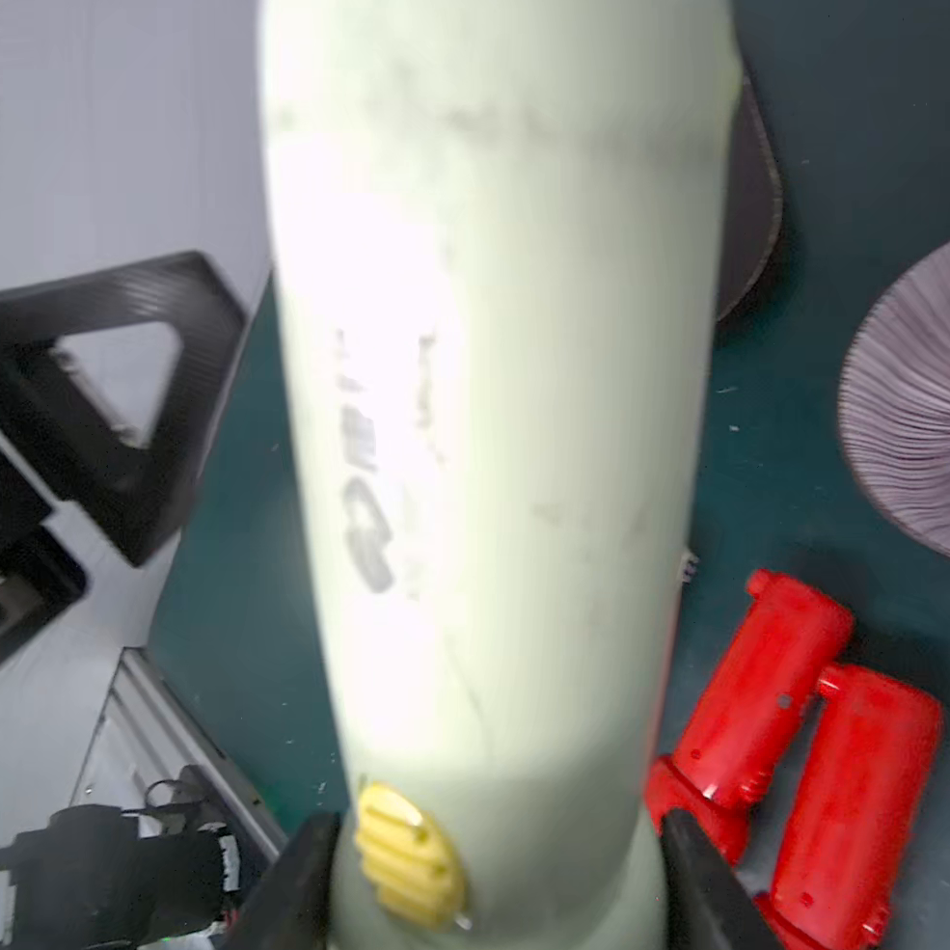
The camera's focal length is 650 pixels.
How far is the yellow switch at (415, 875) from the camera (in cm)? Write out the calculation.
Actual span ≈ 1.7 cm
Edge pixels: (370, 784), (442, 927)
Span in pixels = √((442 - 370)² + (927 - 784)²) = 160 px
Distance from the camera = focal length × actual span / span in pixels = 650 × 1.7 / 160 = 6.9 cm
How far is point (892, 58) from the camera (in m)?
0.317
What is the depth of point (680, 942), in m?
0.084
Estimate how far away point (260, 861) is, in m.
0.454
